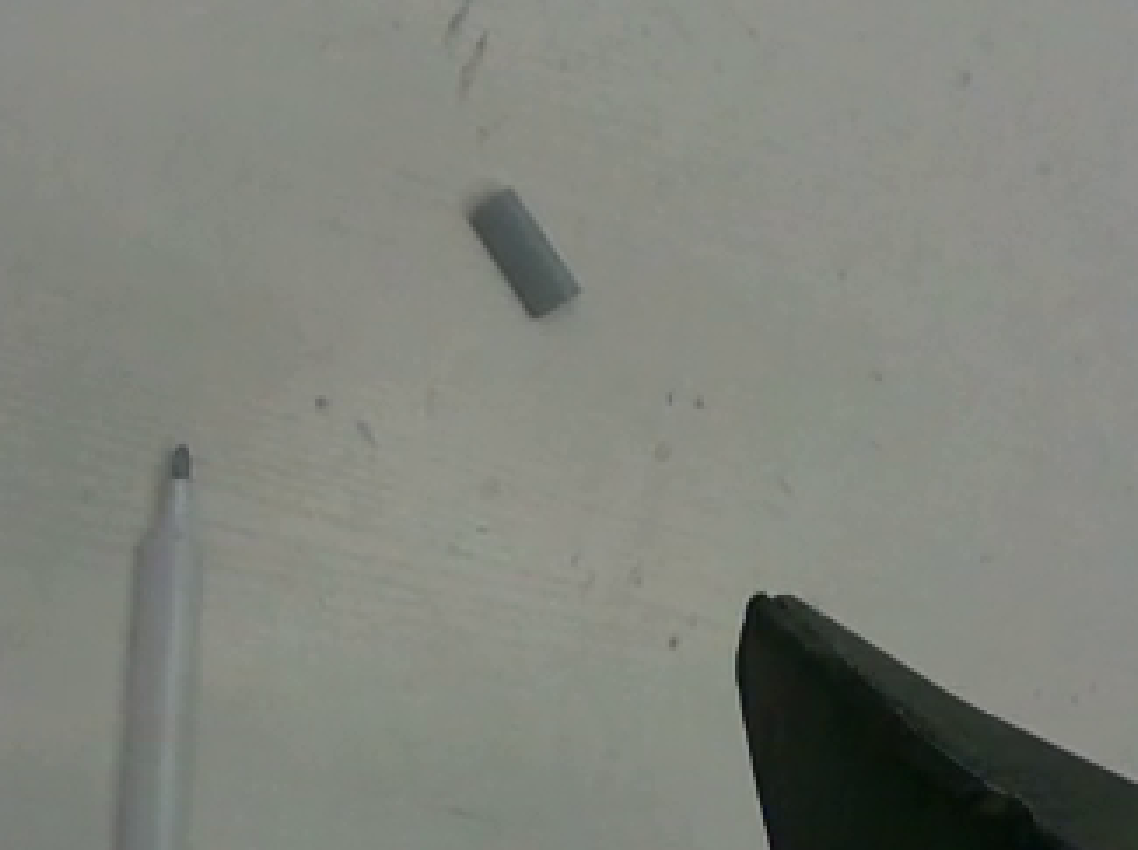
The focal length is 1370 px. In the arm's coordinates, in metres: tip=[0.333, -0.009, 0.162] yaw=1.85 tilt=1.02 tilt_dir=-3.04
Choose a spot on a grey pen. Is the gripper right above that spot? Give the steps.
Grey pen: at (166, 578)
Going straight down, the gripper lands at: (207, 604)
Offset right in the picture ≈ -0.010 m
Offset up in the picture ≈ 0.006 m
Picture right, in the arm's axes = (cos(yaw), sin(yaw)) = (cos(1.85), sin(1.85)) = (-0.276, 0.961)
Picture up, in the arm's axes = (-sin(yaw), cos(yaw)) = (-0.961, -0.276)
Move = offset right · picture right + offset up · picture up = -0.010 · (-0.276, 0.961) + 0.006 · (-0.961, -0.276) = (-0.003, -0.011) m
Goal = tip + move = (0.333, -0.009) + (-0.003, -0.011) = (0.330, -0.020) m
Distance to move = √((-0.003)² + (-0.011)²) = 0.011 m
Lined up (within 0.02 m)? 0.011 < 0.02, so yes
